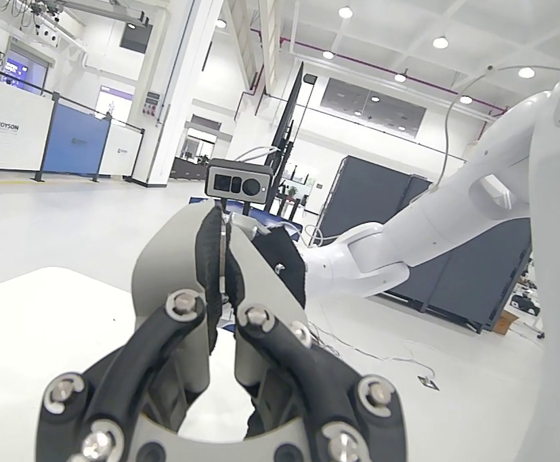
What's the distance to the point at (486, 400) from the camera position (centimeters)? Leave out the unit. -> 253.8
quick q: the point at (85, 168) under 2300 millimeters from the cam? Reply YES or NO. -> NO
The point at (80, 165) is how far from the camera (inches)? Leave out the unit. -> 171.5
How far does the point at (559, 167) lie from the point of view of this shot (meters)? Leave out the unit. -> 0.258
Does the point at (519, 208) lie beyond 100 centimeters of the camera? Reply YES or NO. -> NO
